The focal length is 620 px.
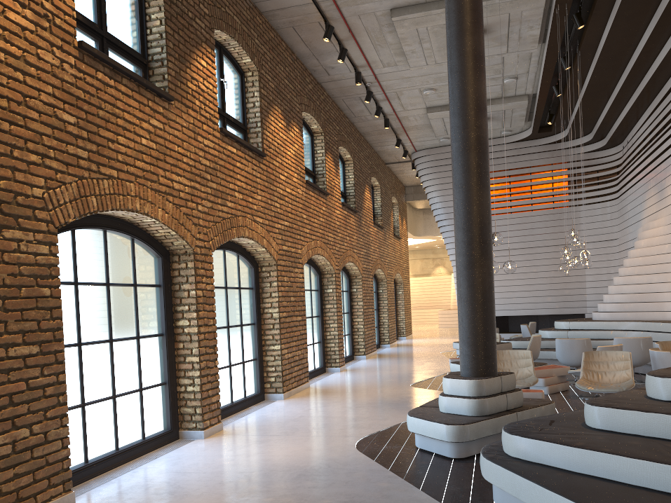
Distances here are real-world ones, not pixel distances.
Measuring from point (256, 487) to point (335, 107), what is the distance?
11095mm

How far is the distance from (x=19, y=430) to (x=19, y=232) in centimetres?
145

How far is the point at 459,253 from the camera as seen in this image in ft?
20.9

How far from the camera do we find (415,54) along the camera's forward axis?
11.8 meters

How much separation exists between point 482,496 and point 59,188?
4.14 meters

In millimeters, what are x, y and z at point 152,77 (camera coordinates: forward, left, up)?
(7054, 2030, 1916)

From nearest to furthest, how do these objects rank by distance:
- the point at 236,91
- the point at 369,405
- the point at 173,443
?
the point at 173,443 < the point at 369,405 < the point at 236,91

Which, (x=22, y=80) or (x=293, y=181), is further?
(x=293, y=181)

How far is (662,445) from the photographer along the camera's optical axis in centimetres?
375

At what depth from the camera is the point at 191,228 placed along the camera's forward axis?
7.24 metres

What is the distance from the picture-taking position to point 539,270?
18.2 m

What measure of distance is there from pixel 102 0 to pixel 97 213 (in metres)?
2.15

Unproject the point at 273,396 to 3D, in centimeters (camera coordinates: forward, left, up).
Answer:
(983, 101, -236)

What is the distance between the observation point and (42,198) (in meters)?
4.86

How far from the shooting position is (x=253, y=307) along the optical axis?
32.3ft

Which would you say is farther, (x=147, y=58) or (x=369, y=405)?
(x=369, y=405)

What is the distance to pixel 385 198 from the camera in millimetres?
20787

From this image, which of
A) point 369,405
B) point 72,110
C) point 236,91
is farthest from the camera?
point 236,91

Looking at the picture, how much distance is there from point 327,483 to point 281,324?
503 cm

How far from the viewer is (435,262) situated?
39.9 meters

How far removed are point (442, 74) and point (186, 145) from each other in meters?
7.60

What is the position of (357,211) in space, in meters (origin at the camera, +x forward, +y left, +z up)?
(16.07, -0.55, 1.02)

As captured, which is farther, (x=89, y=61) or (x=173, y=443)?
(x=173, y=443)
